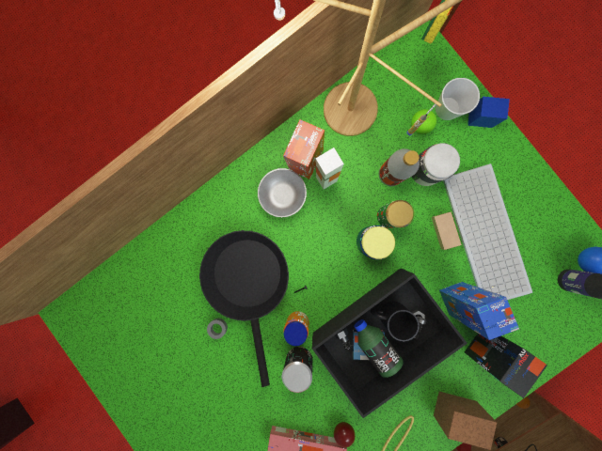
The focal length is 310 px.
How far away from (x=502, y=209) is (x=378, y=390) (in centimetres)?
57.0

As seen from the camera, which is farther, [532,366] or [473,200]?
[473,200]

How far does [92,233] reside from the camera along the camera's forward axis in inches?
27.69

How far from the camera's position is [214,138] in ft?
2.280

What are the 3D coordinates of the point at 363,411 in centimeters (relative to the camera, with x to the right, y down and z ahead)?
(14.9, 44.4, 74.9)

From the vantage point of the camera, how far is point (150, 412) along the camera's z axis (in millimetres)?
883

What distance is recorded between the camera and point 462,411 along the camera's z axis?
75.8 cm

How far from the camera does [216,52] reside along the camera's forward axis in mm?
1820

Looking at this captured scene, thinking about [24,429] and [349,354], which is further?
[24,429]

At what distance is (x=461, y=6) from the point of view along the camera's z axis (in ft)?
5.754

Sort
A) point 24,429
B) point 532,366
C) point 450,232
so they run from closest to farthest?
point 532,366, point 450,232, point 24,429

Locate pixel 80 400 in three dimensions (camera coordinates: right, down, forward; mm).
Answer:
(-1278, 1017, 1817)

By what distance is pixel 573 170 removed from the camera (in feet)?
5.588

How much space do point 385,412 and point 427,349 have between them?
219mm

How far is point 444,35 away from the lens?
175.5 centimetres

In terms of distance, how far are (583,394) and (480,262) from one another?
156.2 cm

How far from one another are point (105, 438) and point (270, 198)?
75.10 inches

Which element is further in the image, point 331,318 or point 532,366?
point 331,318

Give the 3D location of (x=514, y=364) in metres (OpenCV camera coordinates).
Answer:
(0.459, 0.299, 0.676)

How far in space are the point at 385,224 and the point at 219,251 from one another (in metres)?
0.452

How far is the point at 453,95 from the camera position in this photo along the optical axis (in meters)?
0.842

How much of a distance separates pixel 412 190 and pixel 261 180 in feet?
1.350

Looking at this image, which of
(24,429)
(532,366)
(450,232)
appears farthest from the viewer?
(24,429)
